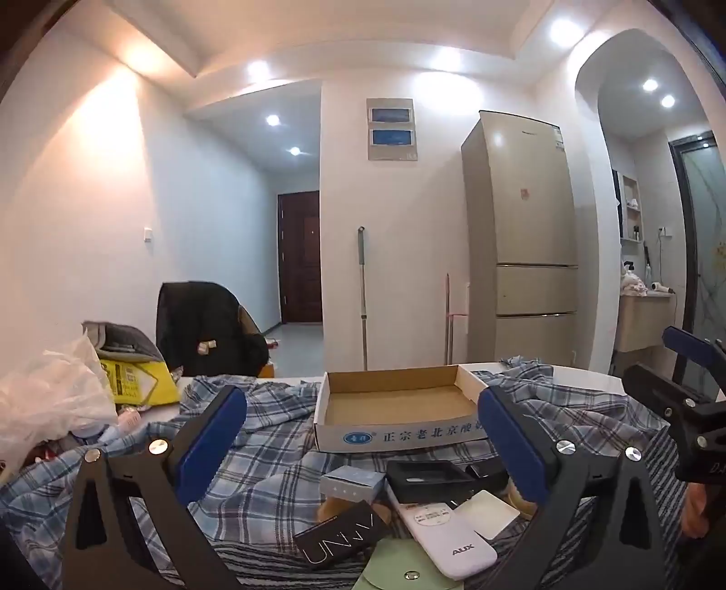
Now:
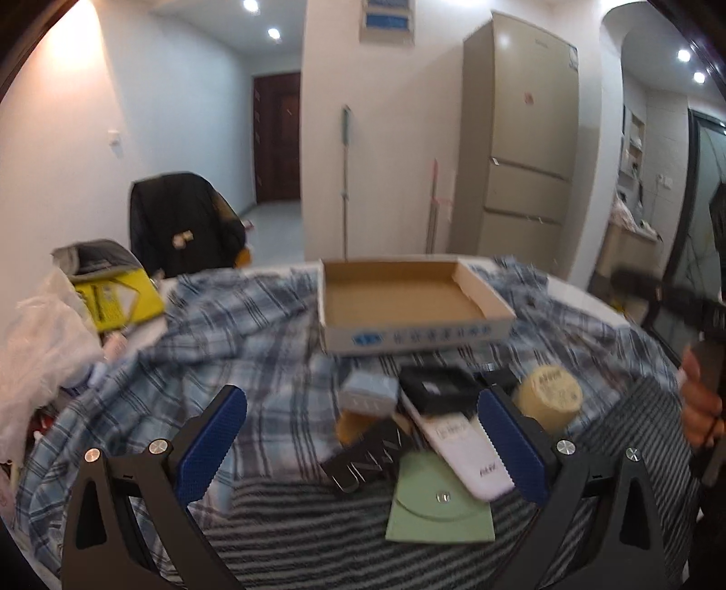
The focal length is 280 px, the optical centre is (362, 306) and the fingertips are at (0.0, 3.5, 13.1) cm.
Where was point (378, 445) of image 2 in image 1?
[352, 527]
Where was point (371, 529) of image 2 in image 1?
out of view
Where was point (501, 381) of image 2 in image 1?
[491, 473]
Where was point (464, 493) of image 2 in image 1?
[434, 573]
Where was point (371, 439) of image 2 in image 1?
[344, 519]
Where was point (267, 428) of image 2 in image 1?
[253, 505]
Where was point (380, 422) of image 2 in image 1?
[355, 505]
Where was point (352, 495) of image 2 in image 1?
[320, 569]
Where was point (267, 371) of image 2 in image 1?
[264, 463]
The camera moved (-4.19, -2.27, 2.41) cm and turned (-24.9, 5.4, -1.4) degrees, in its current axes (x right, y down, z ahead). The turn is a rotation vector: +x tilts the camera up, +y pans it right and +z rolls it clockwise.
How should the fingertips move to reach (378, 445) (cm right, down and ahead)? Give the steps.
Match in image 1: (352, 527)
Lens distortion: too large to triangulate
Depth by eye ≈ 19.1 cm
Right of the camera ≈ 1.2 cm
Down from the camera ≈ 10.4 cm
From the fingertips = (right, down, depth) - fingertips = (1.2, 10.4, 19.1) - (0.0, 3.5, 13.1) = (1.2, 6.9, 6.0) cm
Between the fingers? no
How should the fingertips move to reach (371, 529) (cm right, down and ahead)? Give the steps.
Match in image 1: out of view, so can't triangulate
Depth by eye ≈ 13.9 cm
Right of the camera ≈ 0.6 cm
Down from the camera ≈ 14.6 cm
From the fingertips = (right, down, depth) - fingertips = (0.6, 14.6, 13.9) - (0.0, 3.5, 13.1) = (0.6, 11.1, 0.8) cm
Between the fingers? no
